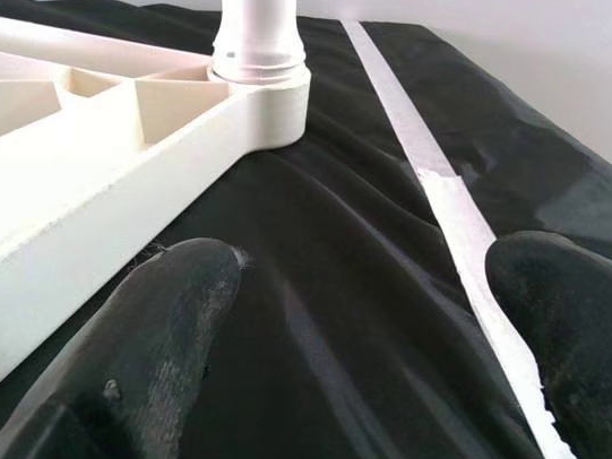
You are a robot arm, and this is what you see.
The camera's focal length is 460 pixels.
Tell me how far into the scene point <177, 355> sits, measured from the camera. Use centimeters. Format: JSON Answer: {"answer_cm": 7.0}
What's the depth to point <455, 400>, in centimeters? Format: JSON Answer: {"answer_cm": 14.0}
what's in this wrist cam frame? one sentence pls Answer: Two dark gripper fingers over a wrinkled black sheet, with a white plastic ribbed frame and an upright white post on the left and a strip of white tape running along the right.
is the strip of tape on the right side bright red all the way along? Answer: No, the tape is white.
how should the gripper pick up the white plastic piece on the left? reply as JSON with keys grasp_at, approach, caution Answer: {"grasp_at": "the upright post or a thin side wall of the frame", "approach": "open the fingers, straddle the part and close evenly from both sides", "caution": "avoid pinching or dragging the loose sheet underneath"}
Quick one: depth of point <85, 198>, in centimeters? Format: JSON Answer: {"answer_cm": 14.4}
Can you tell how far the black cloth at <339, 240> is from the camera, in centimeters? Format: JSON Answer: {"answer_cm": 19.8}
